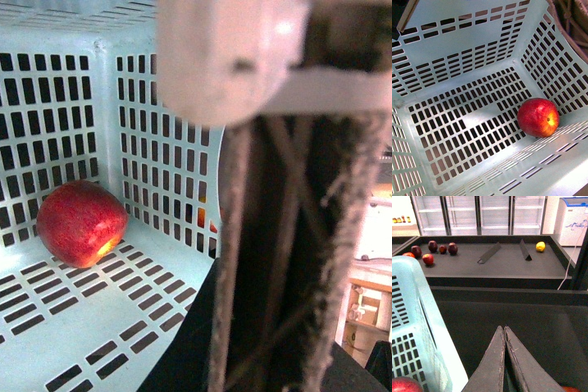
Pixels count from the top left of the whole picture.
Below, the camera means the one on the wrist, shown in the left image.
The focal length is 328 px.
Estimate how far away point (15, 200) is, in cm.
29.3
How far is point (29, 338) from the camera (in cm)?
23.5
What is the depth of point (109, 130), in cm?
33.1
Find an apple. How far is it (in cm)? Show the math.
Position in the image: (80, 224)
Endpoints: (51, 193), (109, 251)
Apparent size = √((109 - 51)² + (251 - 193)²) = 82 px
True size ≈ 7.0 cm
Distance = focal length × true size / apparent size = 328 × 7.0 / 82 = 28.0 cm
